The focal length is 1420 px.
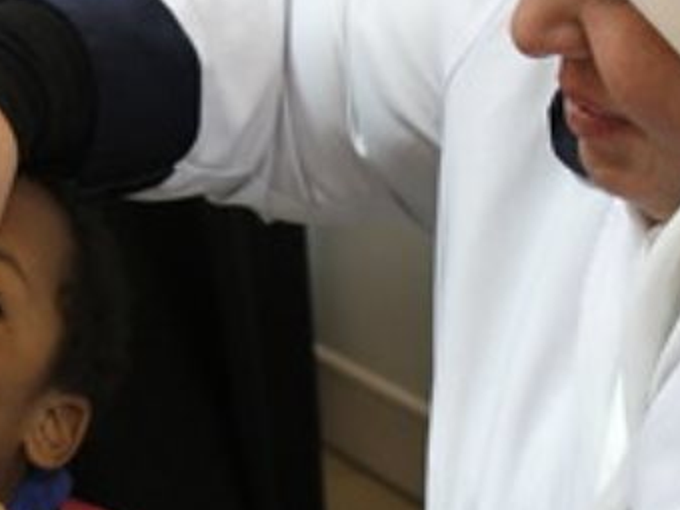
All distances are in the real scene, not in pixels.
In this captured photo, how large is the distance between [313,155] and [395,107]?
0.28 ft

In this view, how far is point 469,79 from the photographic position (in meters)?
0.84

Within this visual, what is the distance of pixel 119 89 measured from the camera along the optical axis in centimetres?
87

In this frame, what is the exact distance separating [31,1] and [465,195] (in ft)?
0.96

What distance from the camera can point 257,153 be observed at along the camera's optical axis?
95 cm

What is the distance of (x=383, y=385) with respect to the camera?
2.04 m

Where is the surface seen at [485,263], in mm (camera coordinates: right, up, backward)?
(81, -5, -808)

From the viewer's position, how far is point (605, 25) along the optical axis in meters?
0.61

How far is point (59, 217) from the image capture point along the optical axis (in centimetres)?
90

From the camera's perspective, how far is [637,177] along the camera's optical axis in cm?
66

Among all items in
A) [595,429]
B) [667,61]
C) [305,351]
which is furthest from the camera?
[305,351]

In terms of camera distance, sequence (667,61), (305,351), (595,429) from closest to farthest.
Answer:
1. (667,61)
2. (595,429)
3. (305,351)

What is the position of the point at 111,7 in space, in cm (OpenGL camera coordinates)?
(-14, 16, -89)

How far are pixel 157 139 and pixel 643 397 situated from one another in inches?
15.1

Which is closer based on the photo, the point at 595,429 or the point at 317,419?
the point at 595,429

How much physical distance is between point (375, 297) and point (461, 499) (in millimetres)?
1191

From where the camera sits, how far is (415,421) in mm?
2027

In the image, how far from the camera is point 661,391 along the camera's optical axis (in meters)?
0.62

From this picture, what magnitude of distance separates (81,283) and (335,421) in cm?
126

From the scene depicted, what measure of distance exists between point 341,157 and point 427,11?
13 cm

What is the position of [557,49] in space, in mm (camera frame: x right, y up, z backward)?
(96, 92, -642)

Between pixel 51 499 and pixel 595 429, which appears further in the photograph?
pixel 51 499

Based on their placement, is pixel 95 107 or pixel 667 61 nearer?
pixel 667 61
